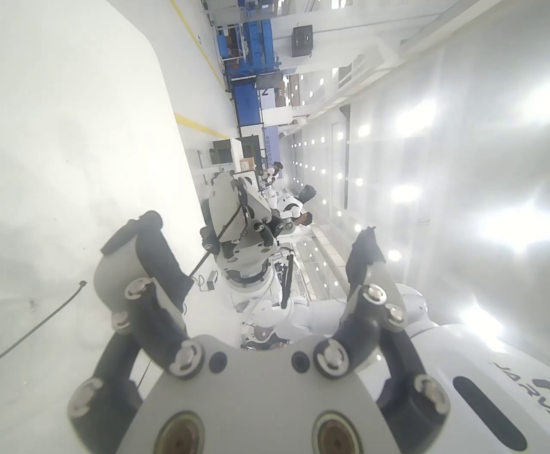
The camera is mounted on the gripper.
Which one is less deep in the scene, the surface at (x=287, y=198) or the surface at (x=481, y=10)?
the surface at (x=287, y=198)
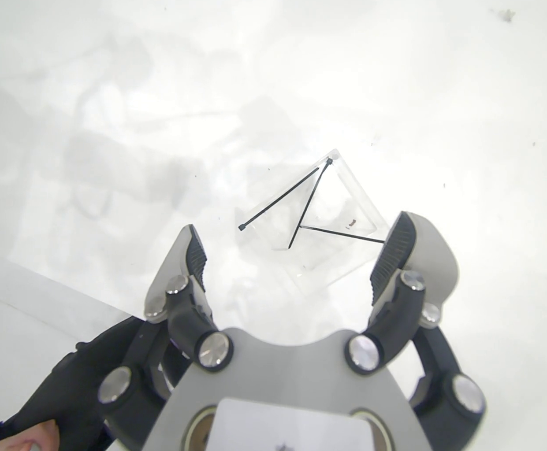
Which one is less deep in the scene, the surface at (x=327, y=218) or the surface at (x=341, y=345)?
the surface at (x=341, y=345)
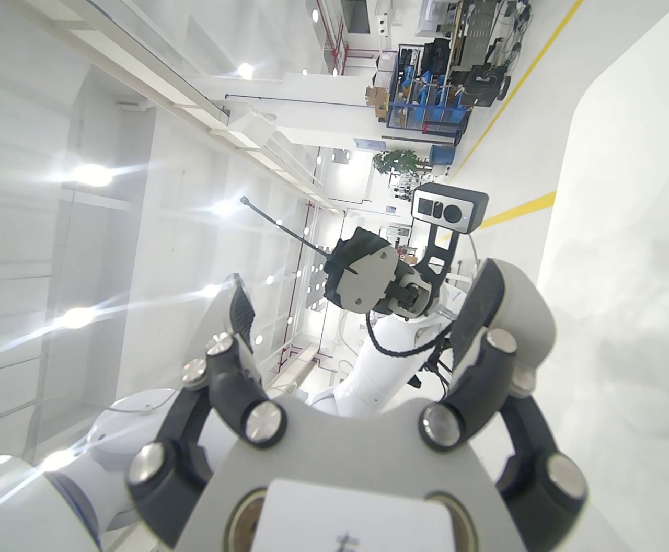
Which one is less deep in the scene, the surface at (x=88, y=210) or the surface at (x=201, y=147)?
the surface at (x=88, y=210)
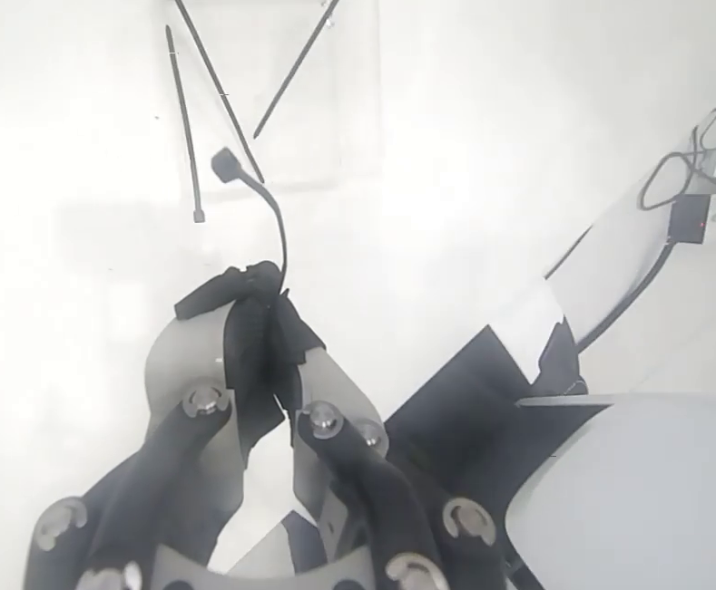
Which one is less deep in the scene, the surface at (x=567, y=411) or the surface at (x=287, y=488)?
the surface at (x=287, y=488)
